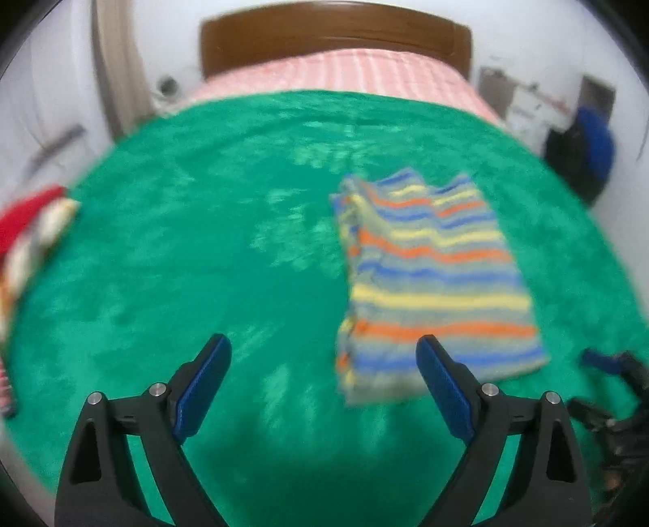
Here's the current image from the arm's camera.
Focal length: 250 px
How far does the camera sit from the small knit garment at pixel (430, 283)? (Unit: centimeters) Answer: Somewhere near 23.2 cm.
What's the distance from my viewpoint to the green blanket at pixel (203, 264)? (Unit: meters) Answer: That's 0.254 m.
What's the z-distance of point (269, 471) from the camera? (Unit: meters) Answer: Its depth is about 0.135 m.
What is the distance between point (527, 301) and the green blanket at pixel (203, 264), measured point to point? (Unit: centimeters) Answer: Approximately 36.6 cm.
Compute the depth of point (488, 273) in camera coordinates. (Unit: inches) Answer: Its depth is about 9.3 in.
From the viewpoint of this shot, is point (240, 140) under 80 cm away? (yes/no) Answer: yes
